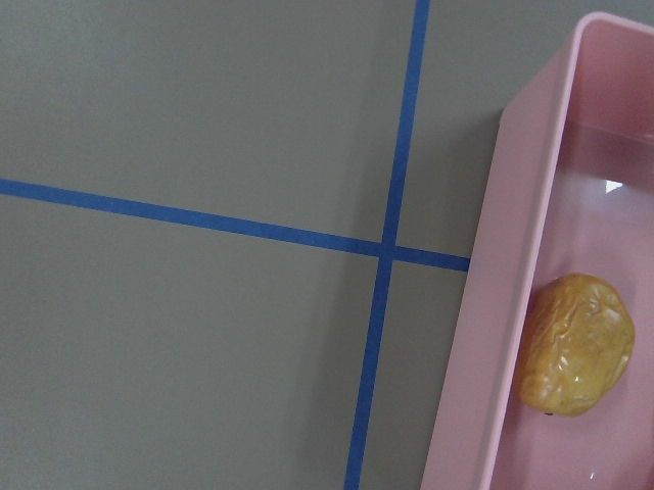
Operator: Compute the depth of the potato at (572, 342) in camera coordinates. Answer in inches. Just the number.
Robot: 11.6
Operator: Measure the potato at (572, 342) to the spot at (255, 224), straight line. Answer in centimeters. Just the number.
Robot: 21.6
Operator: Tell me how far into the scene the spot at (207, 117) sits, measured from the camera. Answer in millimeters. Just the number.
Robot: 323
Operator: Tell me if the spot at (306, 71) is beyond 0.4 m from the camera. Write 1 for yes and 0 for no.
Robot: 0
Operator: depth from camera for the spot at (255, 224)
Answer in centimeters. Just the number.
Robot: 32.1
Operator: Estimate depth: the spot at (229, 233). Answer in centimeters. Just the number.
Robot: 31.9
